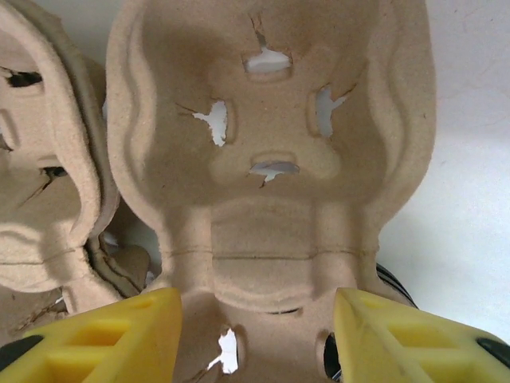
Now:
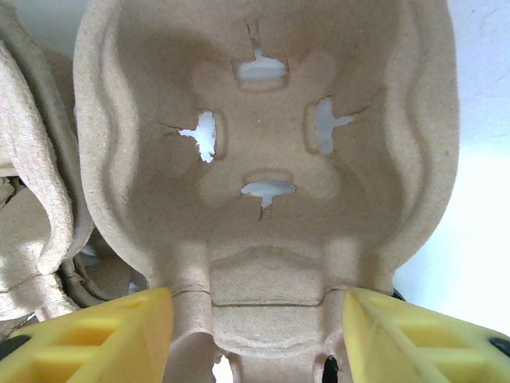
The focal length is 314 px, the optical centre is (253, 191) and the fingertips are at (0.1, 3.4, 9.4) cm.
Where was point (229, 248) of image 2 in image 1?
[229, 206]
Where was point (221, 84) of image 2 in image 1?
[233, 77]
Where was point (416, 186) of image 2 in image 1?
[398, 147]
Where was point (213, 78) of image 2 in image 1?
[226, 72]
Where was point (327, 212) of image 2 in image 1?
[325, 187]
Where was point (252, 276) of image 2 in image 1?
[248, 230]
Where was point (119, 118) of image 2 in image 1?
[141, 95]
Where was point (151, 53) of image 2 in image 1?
[171, 46]
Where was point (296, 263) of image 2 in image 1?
[287, 219]
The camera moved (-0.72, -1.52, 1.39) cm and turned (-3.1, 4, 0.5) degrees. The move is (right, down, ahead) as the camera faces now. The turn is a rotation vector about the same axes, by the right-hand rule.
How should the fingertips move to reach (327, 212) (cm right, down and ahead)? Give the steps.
Same point in image 1: (325, 187)
Lens distortion: small
Without the rotation = (325, 187) rotated by (3.1, -4, -0.5) degrees = (302, 170)
Disparity in y = 170 - 212 = -42 px
Pixels from centre = 170 - 191 = -21 px
Depth = (focal length * move down - pixels from centre * move ahead) / disparity = (314 * (-1.52) - (-21) * 1.39) / (-42) = (-477.28 - (-29.19)) / (-42) = -448.09 / (-42) = 10.7 cm
Right of the camera = (x - centre x) * depth / focal length = (327 - 253) * 10.7 / 314 = 2.5 cm
Down from the camera = (y - centre y) * depth / focal length = (212 - 191) * 10.7 / 314 = 0.7 cm
Offset = (right, down, depth) - fingertips = (2.5, 0.7, 10.7) - (0.1, 3.4, 9.4) = (2.4, -2.7, 1.3) cm
If I closed now, would that point be between the fingertips? no
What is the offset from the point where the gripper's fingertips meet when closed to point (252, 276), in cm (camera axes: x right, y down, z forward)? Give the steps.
Same point in image 1: (248, 230)
Lens distortion: small
Without the rotation = (248, 230) rotated by (3.1, -4, -0.5) degrees = (226, 213)
Disparity in y = 213 - 276 = -63 px
Pixels from centre = 213 - 191 = 22 px
Depth = (focal length * move down - pixels from centre * move ahead) / disparity = (314 * (-1.52) - 22 * 1.39) / (-63) = (-477.28 - 30.58) / (-63) = -507.86 / (-63) = 8.1 cm
Right of the camera = (x - centre x) * depth / focal length = (252 - 253) * 8.1 / 314 = 0.0 cm
Down from the camera = (y - centre y) * depth / focal length = (276 - 191) * 8.1 / 314 = 2.2 cm
Offset = (right, down, depth) - fingertips = (0.0, 2.2, 8.1) - (0.1, 3.4, 9.4) = (-0.1, -1.2, -1.3) cm
If I closed now, would that point be between the fingertips? maybe
